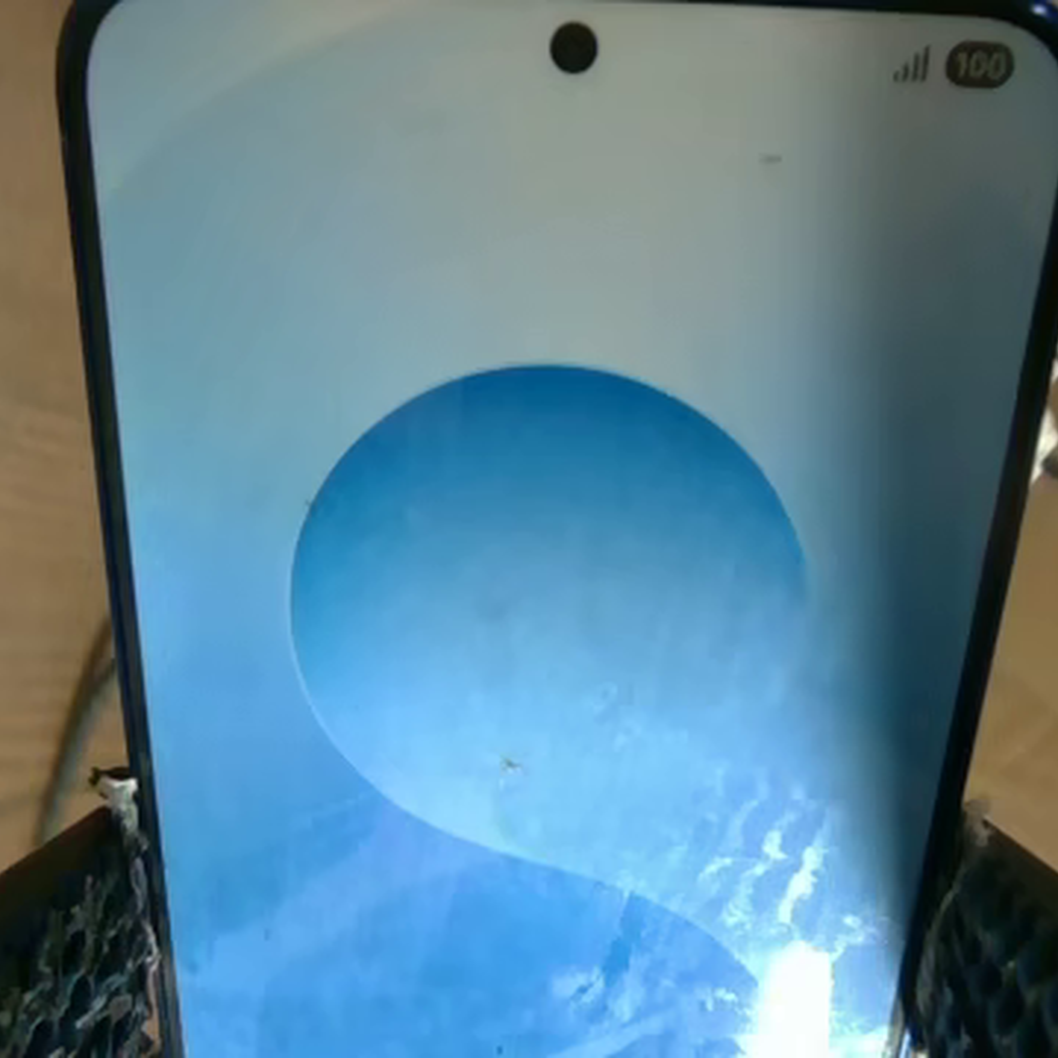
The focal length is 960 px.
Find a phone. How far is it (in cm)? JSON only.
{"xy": [577, 280], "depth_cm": 7.2}
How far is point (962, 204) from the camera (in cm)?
7.0
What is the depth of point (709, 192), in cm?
7.0
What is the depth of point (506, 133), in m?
0.069
